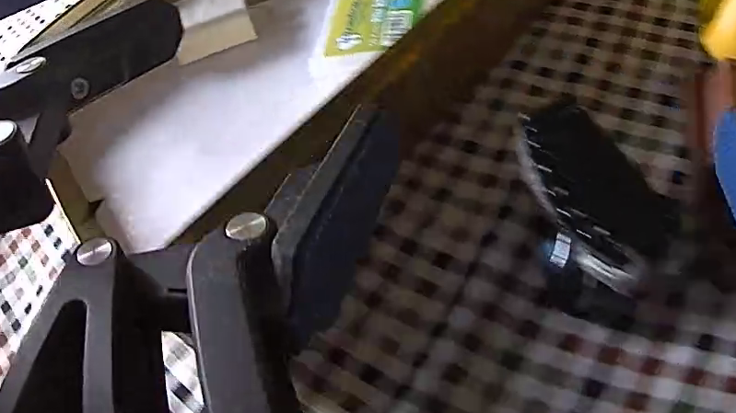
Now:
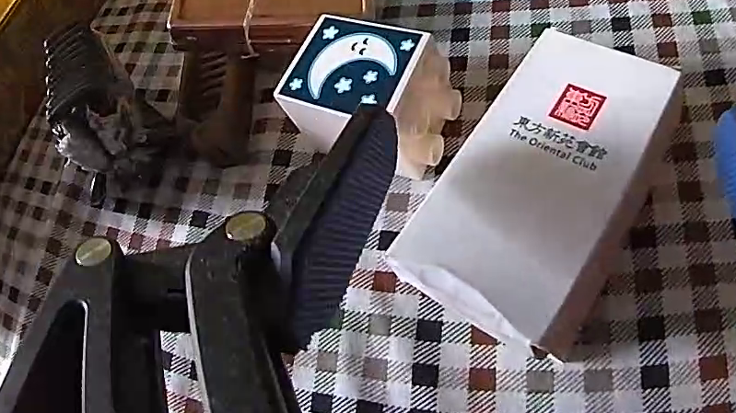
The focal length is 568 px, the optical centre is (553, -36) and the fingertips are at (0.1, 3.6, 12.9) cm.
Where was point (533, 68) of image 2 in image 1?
out of view
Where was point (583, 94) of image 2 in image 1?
out of view
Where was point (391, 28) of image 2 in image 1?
out of view
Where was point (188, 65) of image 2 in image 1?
[701, 177]
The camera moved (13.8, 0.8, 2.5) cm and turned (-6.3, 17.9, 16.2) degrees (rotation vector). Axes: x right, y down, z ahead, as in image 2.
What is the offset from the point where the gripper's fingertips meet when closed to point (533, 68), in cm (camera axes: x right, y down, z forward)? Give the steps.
Match in image 1: out of view, so can't triangulate
Depth by eye ≈ 14.5 cm
Right of the camera = (x - centre x) · depth / focal length = (533 - 553) · 14.5 / 568 = -0.5 cm
Down from the camera = (y - centre y) · depth / focal length = (68 - (-36)) · 14.5 / 568 = 2.7 cm
Offset = (right, down, depth) - fingertips = (-0.5, 2.7, 14.5) - (0.1, 3.6, 12.9) = (-0.6, -0.9, 1.6) cm
Between the fingers? no
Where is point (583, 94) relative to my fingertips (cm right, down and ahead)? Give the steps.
Match in image 1: out of view, so can't triangulate
Depth by eye ≈ 13.7 cm
Right of the camera = (x - centre x) · depth / focal length = (583 - 553) · 13.7 / 568 = 0.7 cm
Down from the camera = (y - centre y) · depth / focal length = (94 - (-36)) · 13.7 / 568 = 3.1 cm
Offset = (right, down, depth) - fingertips = (0.7, 3.1, 13.7) - (0.1, 3.6, 12.9) = (0.6, -0.5, 0.8) cm
Between the fingers? maybe
